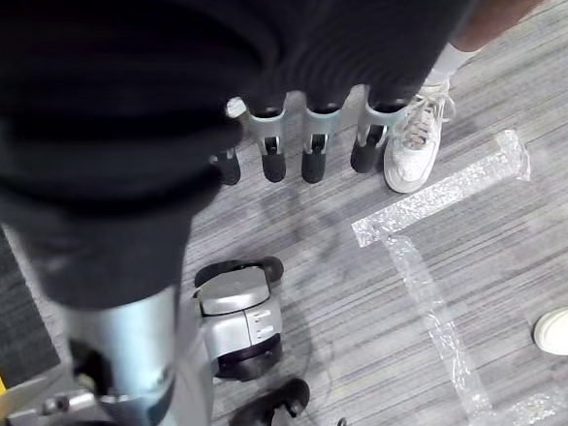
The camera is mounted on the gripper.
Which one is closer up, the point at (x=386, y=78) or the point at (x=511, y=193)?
the point at (x=386, y=78)
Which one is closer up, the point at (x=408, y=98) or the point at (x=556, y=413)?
the point at (x=408, y=98)
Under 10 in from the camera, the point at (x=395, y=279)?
nope
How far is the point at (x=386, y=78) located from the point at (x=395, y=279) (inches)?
around 23.5 in
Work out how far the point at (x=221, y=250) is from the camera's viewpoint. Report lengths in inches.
around 24.9 in
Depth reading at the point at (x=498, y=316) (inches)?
around 24.8 in
